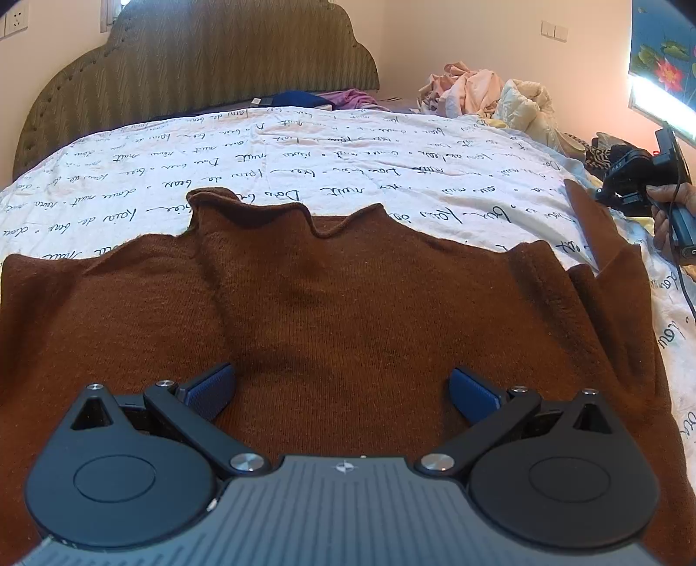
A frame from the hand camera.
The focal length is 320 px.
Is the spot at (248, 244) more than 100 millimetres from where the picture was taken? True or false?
True
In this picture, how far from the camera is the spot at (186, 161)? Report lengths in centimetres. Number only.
38.0
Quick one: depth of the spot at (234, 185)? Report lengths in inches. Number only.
12.4
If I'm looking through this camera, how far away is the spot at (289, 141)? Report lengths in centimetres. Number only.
44.3
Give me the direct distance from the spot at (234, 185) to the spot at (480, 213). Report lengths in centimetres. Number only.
25.5
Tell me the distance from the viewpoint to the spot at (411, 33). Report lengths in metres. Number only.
1.681
